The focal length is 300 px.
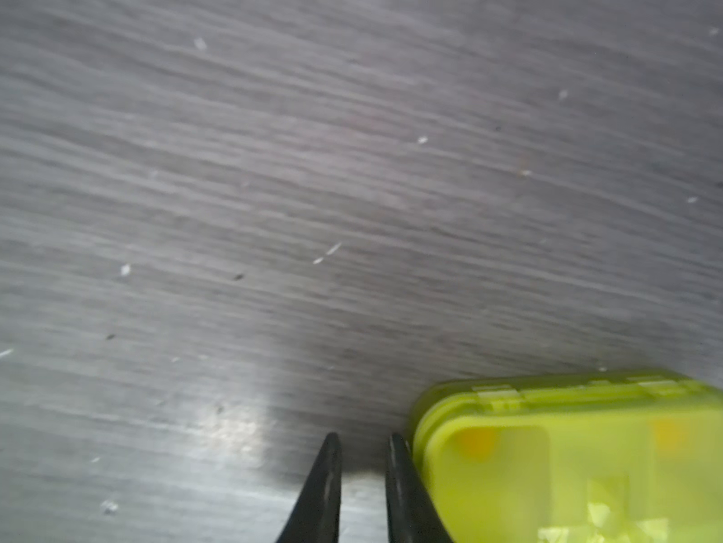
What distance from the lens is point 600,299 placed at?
0.093m

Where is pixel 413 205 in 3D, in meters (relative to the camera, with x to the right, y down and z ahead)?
(0.016, -0.018, 0.090)

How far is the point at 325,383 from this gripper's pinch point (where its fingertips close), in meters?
0.024

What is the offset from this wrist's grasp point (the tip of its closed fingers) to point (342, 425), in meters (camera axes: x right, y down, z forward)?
(-0.010, -0.006, 0.002)

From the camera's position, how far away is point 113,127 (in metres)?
0.087

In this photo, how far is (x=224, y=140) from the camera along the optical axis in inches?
3.46

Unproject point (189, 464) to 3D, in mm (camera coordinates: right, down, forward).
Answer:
(-54, 56, 97)

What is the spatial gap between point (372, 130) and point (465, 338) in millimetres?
65

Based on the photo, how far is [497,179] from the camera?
0.293 ft

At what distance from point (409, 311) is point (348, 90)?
0.063 meters

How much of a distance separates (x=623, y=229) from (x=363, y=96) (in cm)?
8.8

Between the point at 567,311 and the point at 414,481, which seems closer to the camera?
the point at 414,481

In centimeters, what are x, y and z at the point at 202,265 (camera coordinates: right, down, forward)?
(-4.6, -0.2, 9.1)

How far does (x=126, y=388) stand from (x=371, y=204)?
90mm

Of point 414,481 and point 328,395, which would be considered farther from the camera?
point 328,395

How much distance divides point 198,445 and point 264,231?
0.215 ft

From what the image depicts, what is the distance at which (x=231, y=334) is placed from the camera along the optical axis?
0.306ft

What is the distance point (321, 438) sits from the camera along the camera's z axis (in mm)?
97

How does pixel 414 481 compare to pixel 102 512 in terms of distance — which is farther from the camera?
pixel 102 512

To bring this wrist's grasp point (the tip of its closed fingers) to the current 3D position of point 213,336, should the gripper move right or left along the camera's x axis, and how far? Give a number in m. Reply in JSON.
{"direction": "left", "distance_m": 0.049}

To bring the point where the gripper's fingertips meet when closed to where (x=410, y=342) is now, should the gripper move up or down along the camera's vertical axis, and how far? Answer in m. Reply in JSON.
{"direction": "up", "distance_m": 0.031}

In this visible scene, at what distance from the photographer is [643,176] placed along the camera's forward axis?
0.294ft

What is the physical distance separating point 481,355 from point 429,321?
0.066ft

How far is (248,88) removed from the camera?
0.087 meters

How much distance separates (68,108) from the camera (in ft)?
0.285
